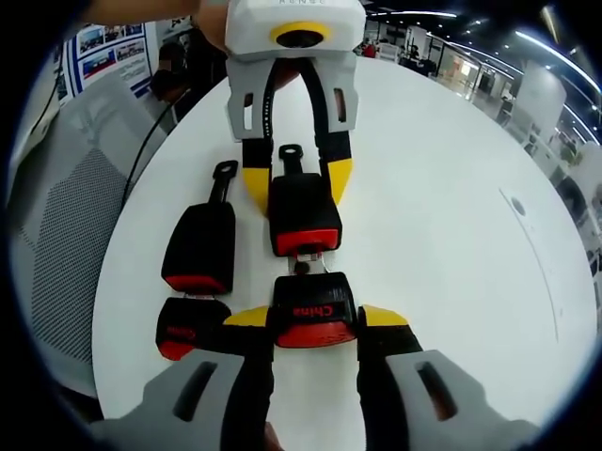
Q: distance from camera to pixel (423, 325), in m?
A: 0.124 meters.
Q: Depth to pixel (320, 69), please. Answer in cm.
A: 10.7 centimeters.
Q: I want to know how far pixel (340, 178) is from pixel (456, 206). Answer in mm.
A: 163 millimeters.
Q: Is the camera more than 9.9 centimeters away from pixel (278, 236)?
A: Yes.
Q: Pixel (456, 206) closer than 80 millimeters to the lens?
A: No.
